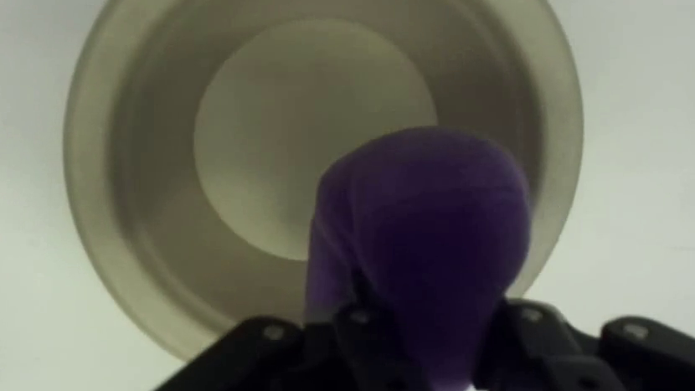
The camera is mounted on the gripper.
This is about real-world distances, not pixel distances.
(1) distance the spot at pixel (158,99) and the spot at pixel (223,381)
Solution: 11.2 centimetres
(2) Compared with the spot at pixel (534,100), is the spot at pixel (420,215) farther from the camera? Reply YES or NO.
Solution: NO
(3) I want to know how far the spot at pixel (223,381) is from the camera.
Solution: 10.2 centimetres
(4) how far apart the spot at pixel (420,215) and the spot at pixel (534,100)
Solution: 7.9 centimetres
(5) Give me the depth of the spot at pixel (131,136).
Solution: 18.2 centimetres
